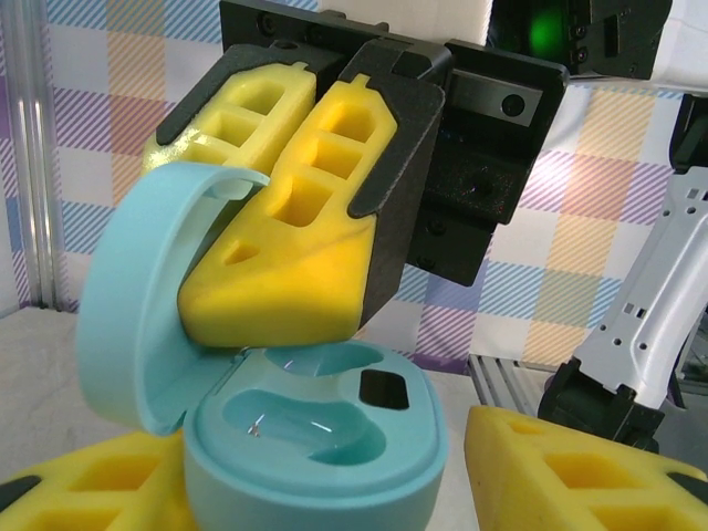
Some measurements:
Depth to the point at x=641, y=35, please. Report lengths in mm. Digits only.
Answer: 191
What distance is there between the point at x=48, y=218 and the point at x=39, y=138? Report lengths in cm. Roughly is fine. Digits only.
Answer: 13
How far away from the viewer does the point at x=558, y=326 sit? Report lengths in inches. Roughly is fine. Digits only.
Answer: 28
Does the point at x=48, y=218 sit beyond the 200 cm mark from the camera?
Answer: no
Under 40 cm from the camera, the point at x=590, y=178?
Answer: no
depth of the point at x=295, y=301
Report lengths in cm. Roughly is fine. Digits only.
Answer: 8
